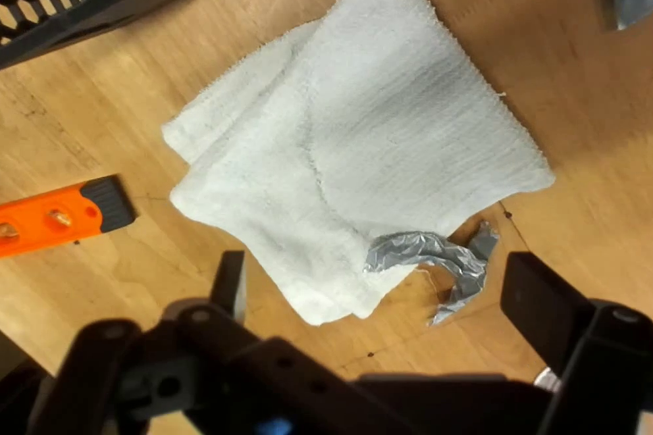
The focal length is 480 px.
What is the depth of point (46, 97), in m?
0.348
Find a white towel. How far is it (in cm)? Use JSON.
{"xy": [351, 141], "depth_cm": 31.9}
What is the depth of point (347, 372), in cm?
42.5
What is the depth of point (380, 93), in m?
0.302
